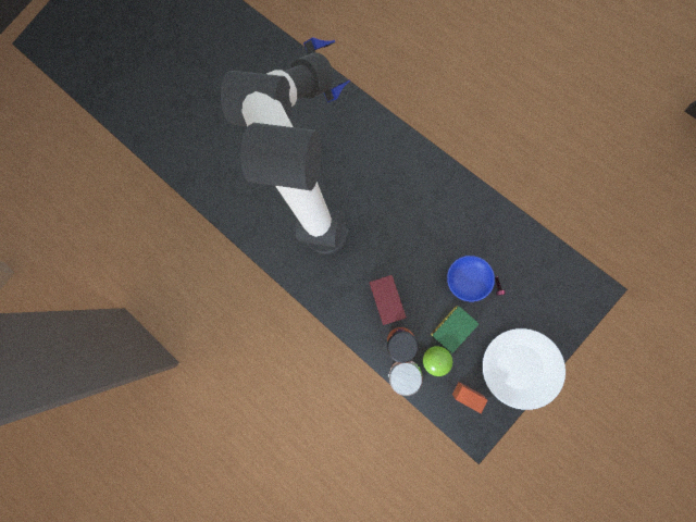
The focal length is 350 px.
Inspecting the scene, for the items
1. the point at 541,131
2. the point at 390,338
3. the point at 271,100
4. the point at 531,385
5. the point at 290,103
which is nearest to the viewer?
the point at 271,100

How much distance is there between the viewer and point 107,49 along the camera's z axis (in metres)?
1.124

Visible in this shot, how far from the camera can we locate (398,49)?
1839 mm

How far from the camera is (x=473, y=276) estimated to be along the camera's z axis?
36.45 inches

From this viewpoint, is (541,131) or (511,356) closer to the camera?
(511,356)

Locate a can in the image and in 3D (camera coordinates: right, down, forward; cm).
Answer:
(406,377), at (14.7, 29.5, 88.9)

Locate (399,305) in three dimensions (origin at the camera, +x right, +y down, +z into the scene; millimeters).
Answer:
(126, 107, 859)

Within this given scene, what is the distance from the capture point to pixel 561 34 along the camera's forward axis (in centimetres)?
175.3

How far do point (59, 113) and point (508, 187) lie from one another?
2505mm

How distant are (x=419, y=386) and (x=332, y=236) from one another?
1.422 feet

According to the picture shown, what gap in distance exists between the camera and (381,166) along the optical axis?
38.86 inches

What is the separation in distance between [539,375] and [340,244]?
0.604 m

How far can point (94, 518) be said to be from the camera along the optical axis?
176.6 centimetres

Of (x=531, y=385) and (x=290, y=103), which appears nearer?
(x=290, y=103)

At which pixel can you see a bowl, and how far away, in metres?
(470,278), 0.926 metres

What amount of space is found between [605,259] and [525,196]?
1.492ft

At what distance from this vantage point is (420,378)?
34.84 inches

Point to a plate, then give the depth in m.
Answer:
(523, 369), 0.890 m

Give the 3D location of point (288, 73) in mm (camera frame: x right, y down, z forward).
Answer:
(-113, -357, 671)

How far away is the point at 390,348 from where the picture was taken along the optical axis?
0.827 m
